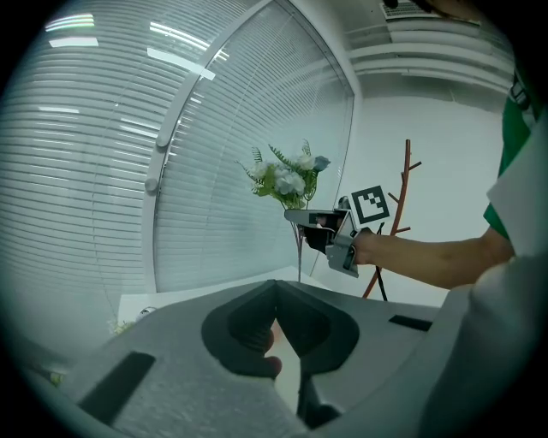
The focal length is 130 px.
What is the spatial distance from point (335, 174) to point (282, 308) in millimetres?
1007

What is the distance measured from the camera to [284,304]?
3.53 inches

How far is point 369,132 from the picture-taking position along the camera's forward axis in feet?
2.883

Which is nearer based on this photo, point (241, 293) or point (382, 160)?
point (241, 293)

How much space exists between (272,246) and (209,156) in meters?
0.464

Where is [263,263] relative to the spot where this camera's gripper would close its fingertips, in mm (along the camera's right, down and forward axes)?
(-63, 173, 493)

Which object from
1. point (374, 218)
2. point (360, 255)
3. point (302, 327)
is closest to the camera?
point (302, 327)

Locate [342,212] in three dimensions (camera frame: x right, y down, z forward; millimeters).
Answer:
(114, -8, 205)

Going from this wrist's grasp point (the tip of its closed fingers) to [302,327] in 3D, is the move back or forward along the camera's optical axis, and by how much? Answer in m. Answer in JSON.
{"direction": "back", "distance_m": 0.040}

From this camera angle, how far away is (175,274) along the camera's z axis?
13.20 inches

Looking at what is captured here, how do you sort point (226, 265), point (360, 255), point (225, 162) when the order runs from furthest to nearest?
point (226, 265)
point (225, 162)
point (360, 255)

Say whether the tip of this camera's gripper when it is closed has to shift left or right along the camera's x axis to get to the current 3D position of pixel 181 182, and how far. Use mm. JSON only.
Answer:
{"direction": "left", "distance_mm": 260}

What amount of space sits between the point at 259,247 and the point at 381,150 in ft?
4.033

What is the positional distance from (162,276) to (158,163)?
0.328 metres

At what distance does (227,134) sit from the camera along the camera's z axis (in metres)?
0.344

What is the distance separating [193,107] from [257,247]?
542 mm

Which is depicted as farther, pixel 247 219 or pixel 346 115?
pixel 346 115

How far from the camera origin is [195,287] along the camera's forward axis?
393mm

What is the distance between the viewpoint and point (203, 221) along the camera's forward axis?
37.0cm

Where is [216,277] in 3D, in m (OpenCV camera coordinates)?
(-0.223, 0.231, 0.444)

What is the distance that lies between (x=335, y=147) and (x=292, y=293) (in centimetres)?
101.6

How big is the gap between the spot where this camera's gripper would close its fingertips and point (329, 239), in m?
0.155

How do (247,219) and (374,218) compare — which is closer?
(374,218)

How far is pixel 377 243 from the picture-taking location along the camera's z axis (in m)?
0.192

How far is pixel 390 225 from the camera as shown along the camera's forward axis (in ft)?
2.594

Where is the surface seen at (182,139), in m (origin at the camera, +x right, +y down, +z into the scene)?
(-0.241, -0.206, 0.266)

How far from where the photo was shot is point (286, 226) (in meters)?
0.647
